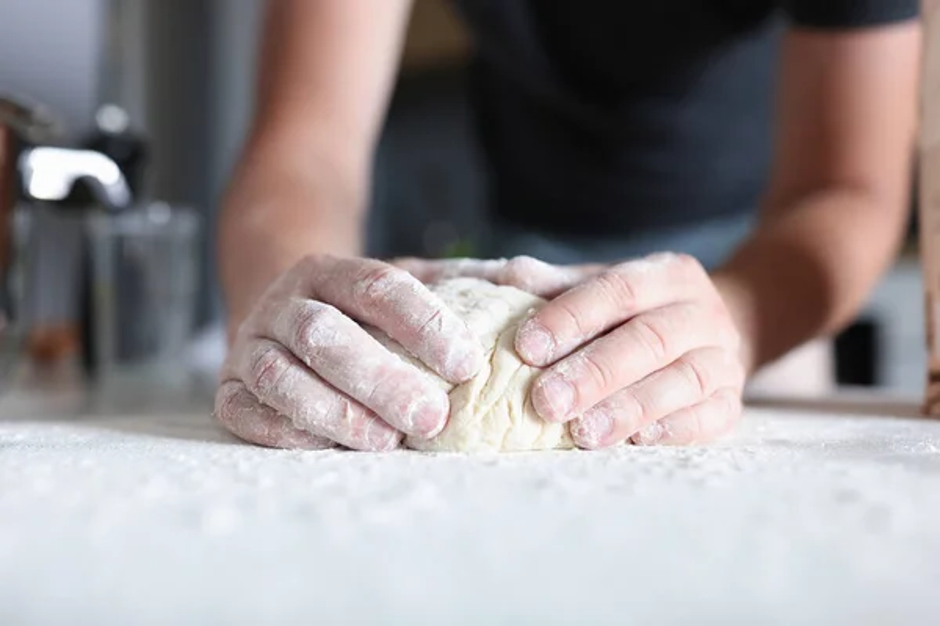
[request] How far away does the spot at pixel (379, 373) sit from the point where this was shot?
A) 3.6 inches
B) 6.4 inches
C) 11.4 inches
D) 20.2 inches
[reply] D) 20.2 inches
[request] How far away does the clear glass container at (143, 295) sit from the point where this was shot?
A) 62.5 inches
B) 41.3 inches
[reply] B) 41.3 inches
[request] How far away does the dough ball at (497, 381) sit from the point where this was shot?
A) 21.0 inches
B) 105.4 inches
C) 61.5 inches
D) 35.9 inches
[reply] A) 21.0 inches
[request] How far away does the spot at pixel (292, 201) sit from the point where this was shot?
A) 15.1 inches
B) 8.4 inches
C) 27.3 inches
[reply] C) 27.3 inches
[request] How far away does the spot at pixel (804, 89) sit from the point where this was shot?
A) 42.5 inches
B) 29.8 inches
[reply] B) 29.8 inches
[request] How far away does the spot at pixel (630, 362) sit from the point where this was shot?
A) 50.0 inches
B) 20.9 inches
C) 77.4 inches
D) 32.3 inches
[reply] B) 20.9 inches
